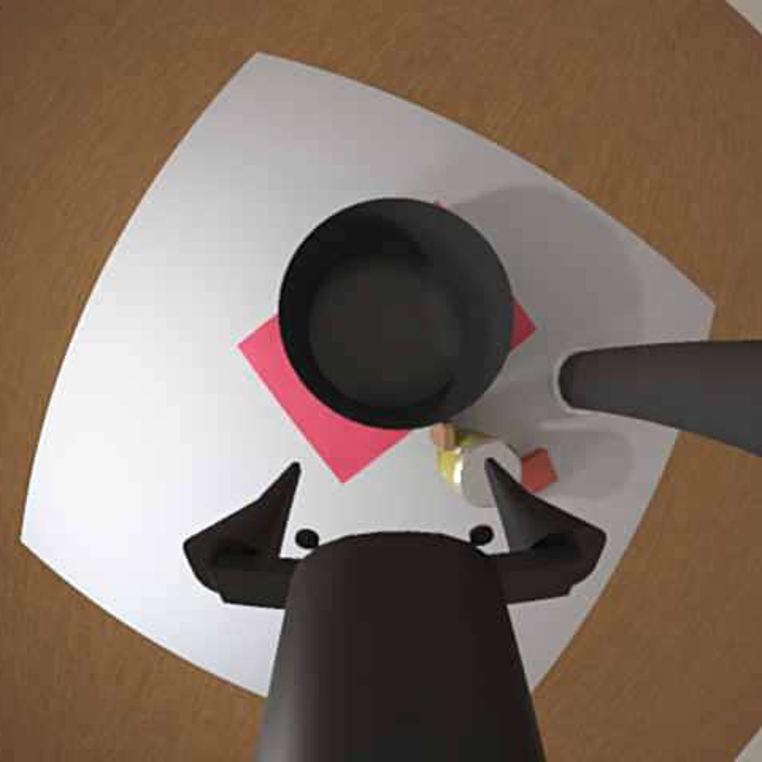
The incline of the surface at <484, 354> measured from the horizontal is 83 degrees.
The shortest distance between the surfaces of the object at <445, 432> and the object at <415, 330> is 0.8 centimeters.
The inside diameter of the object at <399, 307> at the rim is 22.9 centimeters.
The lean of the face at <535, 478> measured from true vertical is 90 degrees.
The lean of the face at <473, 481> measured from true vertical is 90 degrees.
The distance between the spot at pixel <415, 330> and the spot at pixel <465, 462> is 18.3 centimeters.
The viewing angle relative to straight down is 3 degrees.
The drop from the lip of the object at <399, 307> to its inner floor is 11.8 centimeters.
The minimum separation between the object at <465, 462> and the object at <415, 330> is 3.7 centimeters.
